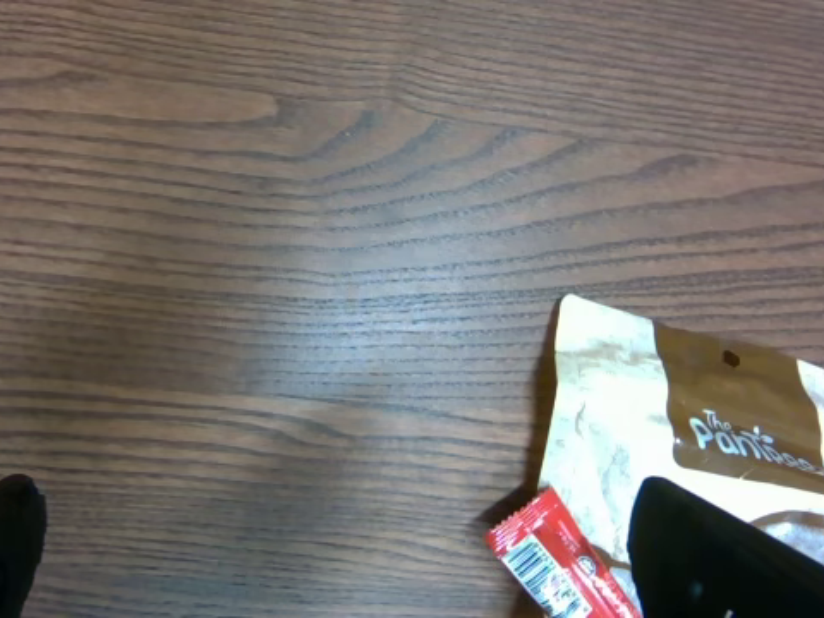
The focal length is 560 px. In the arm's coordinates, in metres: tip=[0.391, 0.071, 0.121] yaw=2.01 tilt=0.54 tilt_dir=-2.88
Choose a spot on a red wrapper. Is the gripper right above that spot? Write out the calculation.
Red wrapper: pixel (539, 543)
Going straight down, the gripper lands at: (293, 420)
Offset right in the picture ≈ 0.094 m
Offset up in the picture ≈ -0.045 m
Picture right, in the arm's axes = (cos(yaw), sin(yaw)) = (cos(2.01), sin(2.01)) = (-0.425, 0.905)
Picture up, in the arm's axes = (-sin(yaw), cos(yaw)) = (-0.905, -0.425)
Move = offset right × picture right + offset up × picture up = 0.094 × (-0.425, 0.905) + (-0.045) × (-0.905, -0.425) = (0.001, 0.104) m
Goal = tip + move = (0.391, 0.071) + (0.001, 0.104) = (0.392, 0.175) m
Distance to move = √(0.001² + 0.104²) = 0.104 m
Lined up (within 0.02 m)? 0.104 ≥ 0.02, so no
